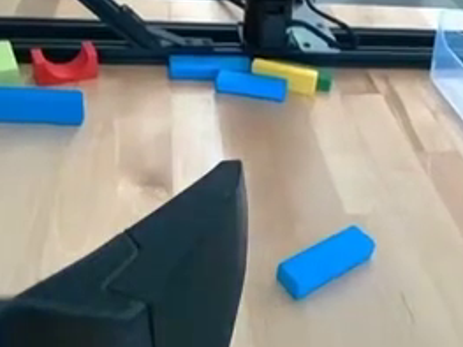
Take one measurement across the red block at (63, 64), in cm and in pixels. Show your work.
True span ≈ 6.2 cm
Edges: (33, 67), (96, 61)
Span in the image = √((96 − 33)² + (67 − 61)²) = 63 px
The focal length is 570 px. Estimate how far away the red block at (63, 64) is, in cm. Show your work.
Distance from the camera = focal length × true span ÷ span in the image = 570 × 6.2 ÷ 63 = 56.1 cm
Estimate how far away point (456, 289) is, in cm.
43.0
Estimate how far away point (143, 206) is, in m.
0.458
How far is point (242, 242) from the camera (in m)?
0.103
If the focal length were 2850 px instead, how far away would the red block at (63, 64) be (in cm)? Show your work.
Distance from the camera = focal length × true span ÷ span in the image = 2850 × 6.2 ÷ 63 = 280.5 cm
